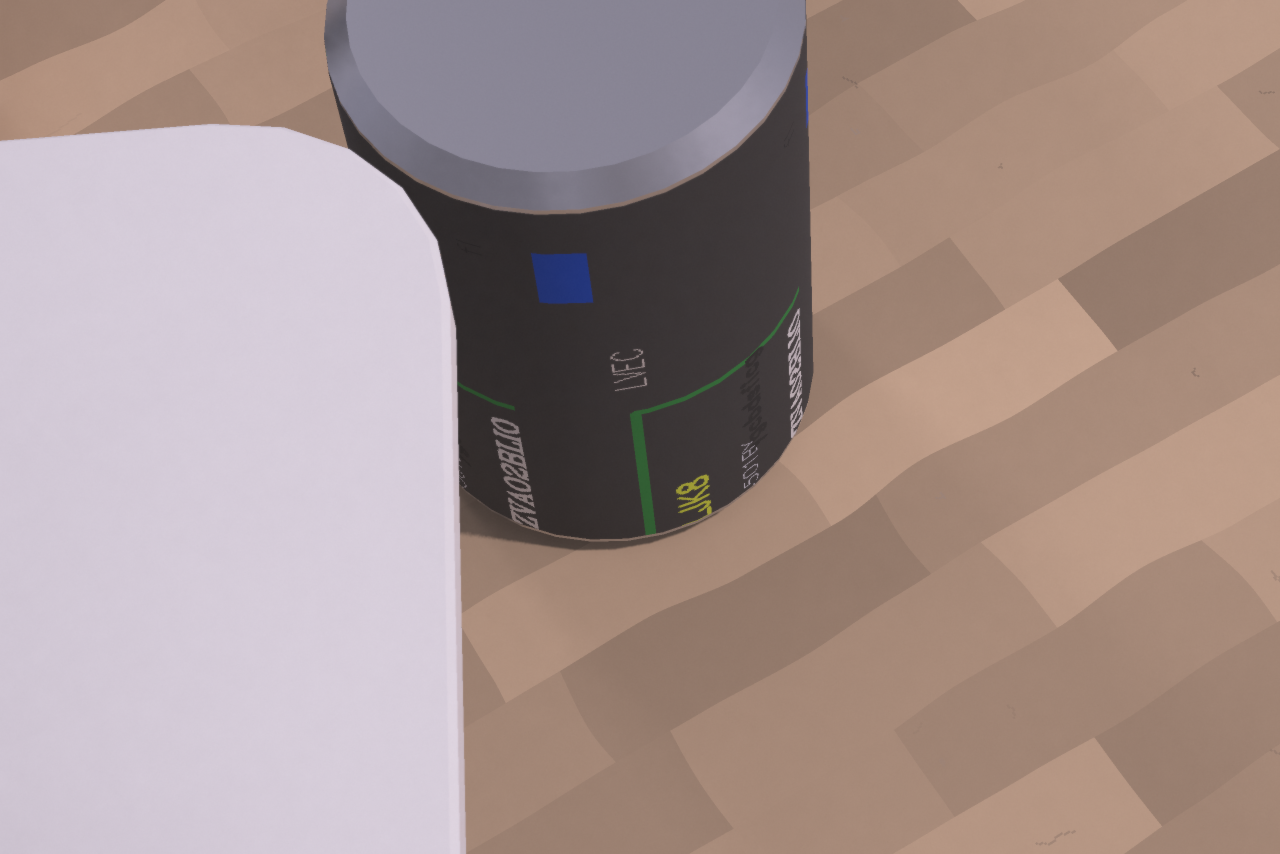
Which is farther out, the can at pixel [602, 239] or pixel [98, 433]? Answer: the can at pixel [602, 239]
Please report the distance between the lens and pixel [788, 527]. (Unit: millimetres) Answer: 494 mm
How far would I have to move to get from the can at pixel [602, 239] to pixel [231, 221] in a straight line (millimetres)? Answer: 78 mm
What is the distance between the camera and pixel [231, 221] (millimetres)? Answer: 347 mm
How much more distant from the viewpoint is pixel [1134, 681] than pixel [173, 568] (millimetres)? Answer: 152 mm
